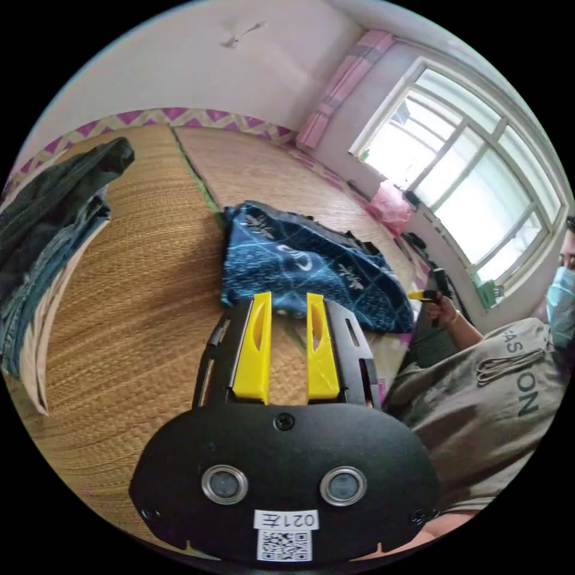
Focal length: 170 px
[request] I need the depth offset of the spot at (383, 209) relative to the spot at (258, 389), please. Use a full sentence.
[reply] The distance from the camera to the spot at (383, 209) minus the distance to the spot at (258, 389) comes out to 1.26 m.
[request] Depth-wise, which is further back, the spot at (375, 212) or the spot at (246, 371)? Use a full sentence.
[reply] Out of the spot at (375, 212) and the spot at (246, 371), the one further from the camera is the spot at (375, 212).
[request] Checking: how far is the spot at (386, 198) from my camera right now? Use a full sentence.
[reply] The z-distance from the camera to the spot at (386, 198) is 1.29 m.
